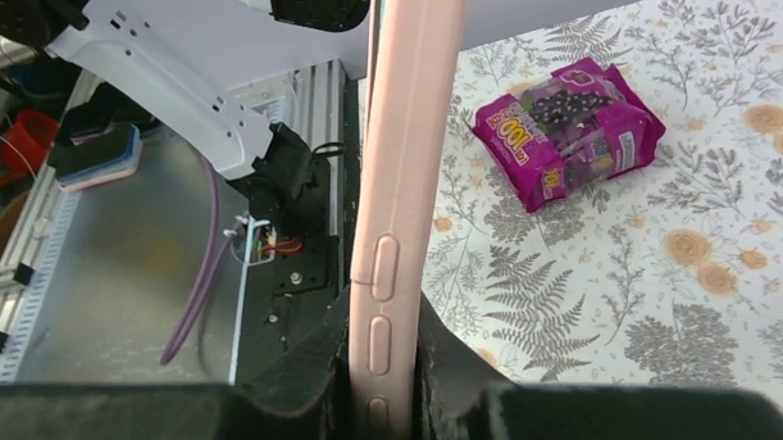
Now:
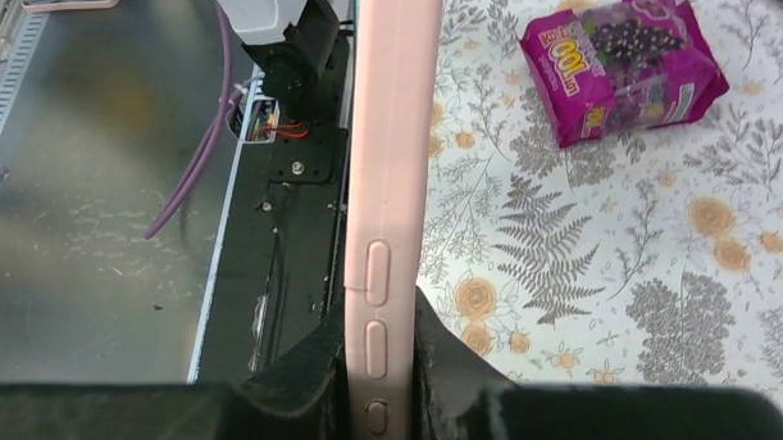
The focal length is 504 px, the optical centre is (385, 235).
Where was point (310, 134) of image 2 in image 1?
[304, 246]
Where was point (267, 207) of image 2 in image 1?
[273, 319]
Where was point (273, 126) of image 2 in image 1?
[272, 245]
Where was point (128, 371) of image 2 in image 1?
out of view
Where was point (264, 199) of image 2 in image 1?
[270, 312]
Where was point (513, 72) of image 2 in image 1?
[476, 156]
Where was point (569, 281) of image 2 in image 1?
[563, 335]
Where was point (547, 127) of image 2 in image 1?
[515, 197]
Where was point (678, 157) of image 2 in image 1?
[642, 198]
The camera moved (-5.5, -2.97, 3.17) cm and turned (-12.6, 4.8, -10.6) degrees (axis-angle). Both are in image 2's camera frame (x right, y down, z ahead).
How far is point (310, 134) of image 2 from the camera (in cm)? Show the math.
Same point in image 1: (304, 246)
Lens distortion: small
Corrected for the turn = (304, 246) rotated by (12.6, -4.8, 10.6) degrees = (268, 114)
Disparity in x = 268 − 310 = -42 px
Pixels from centre = 268 − 385 = -117 px
Depth = (focal length × move right − pixels from centre × move ahead) / disparity = (504 × (-5.5) − (-117) × 3.17) / (-42) = (-2772 − (-370.89)) / (-42) = -2401.11 / (-42) = 57.2 cm
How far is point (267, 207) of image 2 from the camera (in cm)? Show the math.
Same point in image 1: (273, 319)
Lens distortion: small
Corrected for the turn = (273, 319) rotated by (12.6, -4.8, 10.6) degrees = (225, 182)
Disparity in x = 225 − 267 = -42 px
Pixels from centre = 225 − 385 = -160 px
Depth = (focal length × move right − pixels from centre × move ahead) / disparity = (504 × (-5.5) − (-160) × 3.17) / (-42) = (-2772 − (-507.2)) / (-42) = -2264.8 / (-42) = 53.9 cm
